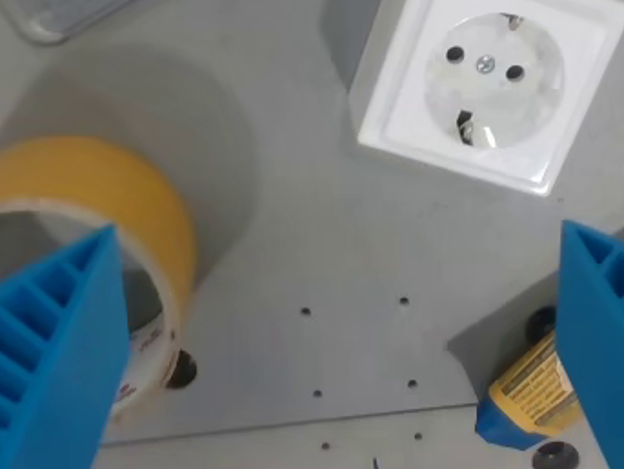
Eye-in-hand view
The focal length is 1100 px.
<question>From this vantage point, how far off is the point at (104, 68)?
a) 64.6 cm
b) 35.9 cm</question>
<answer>b</answer>
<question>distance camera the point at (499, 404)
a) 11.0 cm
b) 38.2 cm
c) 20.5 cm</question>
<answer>b</answer>
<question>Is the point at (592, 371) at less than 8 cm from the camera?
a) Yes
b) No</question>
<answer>b</answer>
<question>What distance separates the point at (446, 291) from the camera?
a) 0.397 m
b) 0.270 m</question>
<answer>a</answer>
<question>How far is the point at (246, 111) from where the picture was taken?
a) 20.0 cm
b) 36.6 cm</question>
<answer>b</answer>
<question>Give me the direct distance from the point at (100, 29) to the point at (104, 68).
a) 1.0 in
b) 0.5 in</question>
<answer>b</answer>
